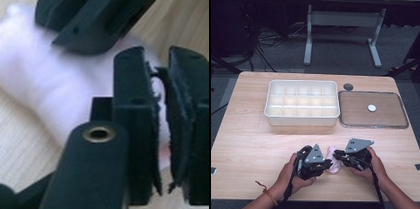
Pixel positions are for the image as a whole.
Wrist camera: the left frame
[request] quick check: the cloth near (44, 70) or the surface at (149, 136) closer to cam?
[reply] The surface at (149, 136).
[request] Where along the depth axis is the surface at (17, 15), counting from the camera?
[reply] Approx. 14.7 centimetres.
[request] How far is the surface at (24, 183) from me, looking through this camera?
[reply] Approx. 14.4 centimetres.
